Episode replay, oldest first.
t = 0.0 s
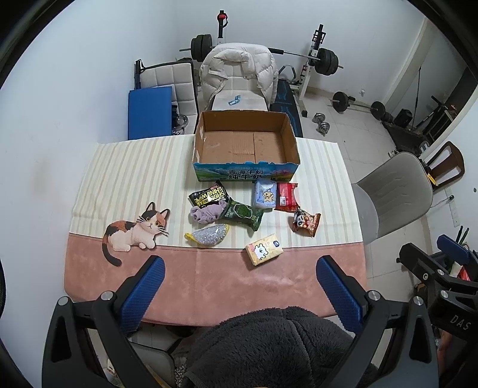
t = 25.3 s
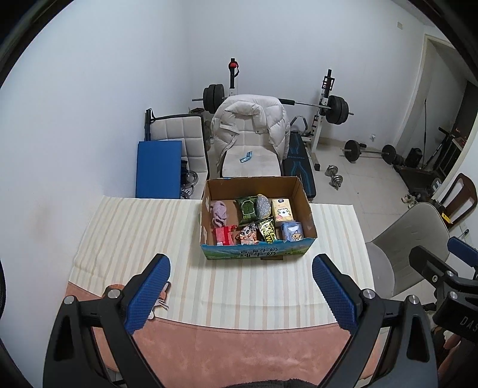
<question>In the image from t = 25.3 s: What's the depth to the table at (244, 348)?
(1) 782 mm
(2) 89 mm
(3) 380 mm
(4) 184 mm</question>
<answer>(3)</answer>
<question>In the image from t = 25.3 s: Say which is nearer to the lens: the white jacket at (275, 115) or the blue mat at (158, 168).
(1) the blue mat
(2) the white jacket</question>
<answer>(1)</answer>
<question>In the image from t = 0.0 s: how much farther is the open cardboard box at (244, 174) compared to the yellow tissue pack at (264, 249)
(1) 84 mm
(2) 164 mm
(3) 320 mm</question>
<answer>(1)</answer>
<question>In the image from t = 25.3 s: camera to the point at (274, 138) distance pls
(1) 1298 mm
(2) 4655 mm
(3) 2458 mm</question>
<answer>(1)</answer>
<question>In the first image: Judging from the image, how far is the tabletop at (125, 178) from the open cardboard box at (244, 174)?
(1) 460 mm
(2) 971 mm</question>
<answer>(1)</answer>
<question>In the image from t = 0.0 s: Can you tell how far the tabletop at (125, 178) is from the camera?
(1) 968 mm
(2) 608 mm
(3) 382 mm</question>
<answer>(2)</answer>
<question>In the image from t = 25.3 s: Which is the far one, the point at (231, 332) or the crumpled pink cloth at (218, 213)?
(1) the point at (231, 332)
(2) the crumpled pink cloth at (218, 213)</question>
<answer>(2)</answer>
